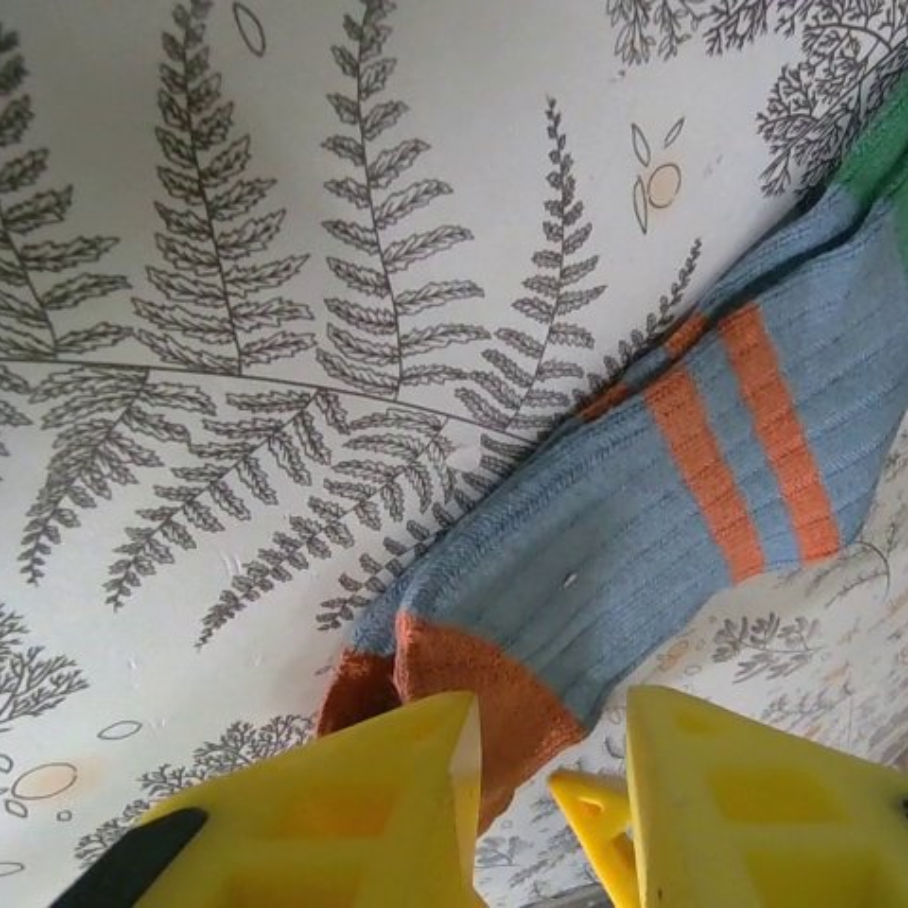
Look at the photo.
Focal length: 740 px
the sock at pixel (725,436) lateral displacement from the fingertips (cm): 3.8 right
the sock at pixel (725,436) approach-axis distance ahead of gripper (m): 0.076
